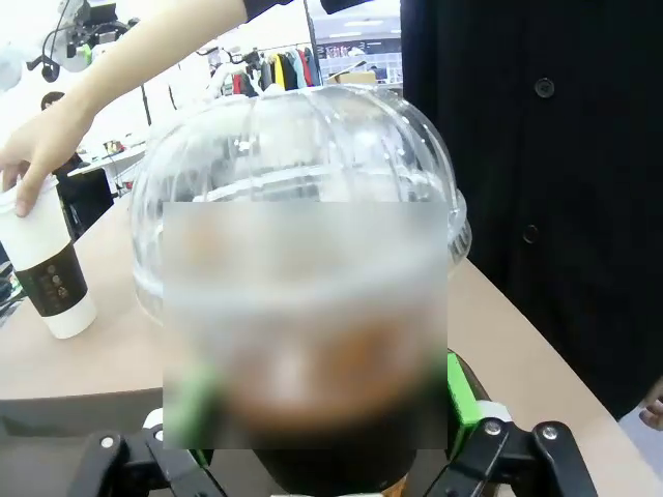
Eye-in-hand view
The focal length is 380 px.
Pixel 73,15 is how far from the camera?
a) 17.0 in b) 34.4 in
=> a
How much distance separates the camera from the cup at pixel 301,206?
a) 1.3 in b) 2.1 in c) 3.3 in d) 5.1 in
=> c
How far into the scene is pixel 228,457, counting from the camera?
a) 5.2 in b) 7.6 in c) 3.5 in
=> b
Tell me the distance from the viewpoint to pixel 284,36.
a) 167.9 in b) 78.6 in c) 17.2 in d) 36.8 in
=> a
I want to know how far pixel 263,446 is from the camera.
a) 3.6 in b) 2.4 in
=> a
Tell me the distance from the viewpoint to pixel 370,438.
a) 2.2 in b) 1.3 in c) 3.8 in
=> c
